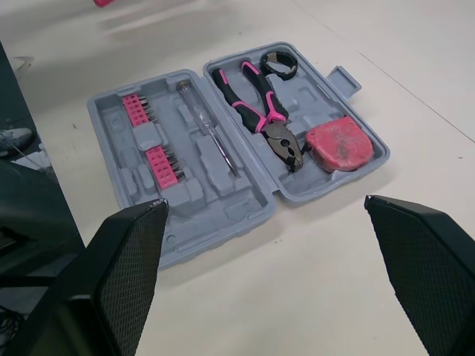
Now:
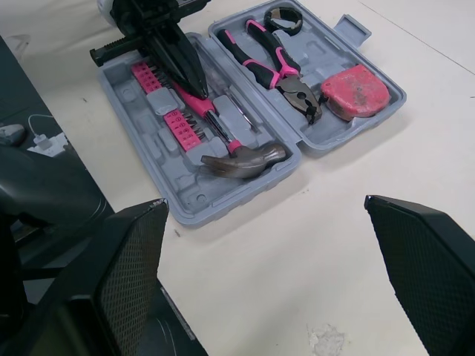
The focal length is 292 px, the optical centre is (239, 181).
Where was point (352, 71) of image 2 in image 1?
[338, 122]
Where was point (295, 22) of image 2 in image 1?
[290, 67]
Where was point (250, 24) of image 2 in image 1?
[245, 66]
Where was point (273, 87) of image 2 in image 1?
[258, 131]
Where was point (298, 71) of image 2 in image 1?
[286, 117]
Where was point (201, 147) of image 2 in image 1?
[177, 187]
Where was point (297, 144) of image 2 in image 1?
[274, 193]
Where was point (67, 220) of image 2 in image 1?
[48, 238]
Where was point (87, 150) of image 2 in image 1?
[67, 177]
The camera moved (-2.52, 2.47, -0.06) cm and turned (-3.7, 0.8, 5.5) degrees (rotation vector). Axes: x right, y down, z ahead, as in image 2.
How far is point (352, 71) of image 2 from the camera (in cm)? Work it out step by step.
Same point in image 1: (338, 122)
Lens distortion: small
Corrected for the turn = (338, 122) rotated by (3.7, -0.8, -5.5) degrees = (328, 93)
Disparity in x = 328 − 352 = -24 px
Pixels from centre = 328 − 239 = 89 px
Depth = (focal length × move right − pixels from centre × move ahead) / disparity = (292 × (-2.52) − 89 × (-0.06)) / (-24) = (-735.84 − (-5.34)) / (-24) = -730.5 / (-24) = 30.4 cm
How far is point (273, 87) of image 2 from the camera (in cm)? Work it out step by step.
Same point in image 1: (258, 131)
Lens distortion: small
Corrected for the turn = (258, 131) rotated by (3.7, -0.8, -5.5) degrees = (248, 110)
Disparity in x = 248 − 273 = -25 px
Pixels from centre = 248 − 239 = 9 px
Depth = (focal length × move right − pixels from centre × move ahead) / disparity = (292 × (-2.52) − 9 × (-0.06)) / (-25) = (-735.84 − (-0.54)) / (-25) = -735.3 / (-25) = 29.4 cm
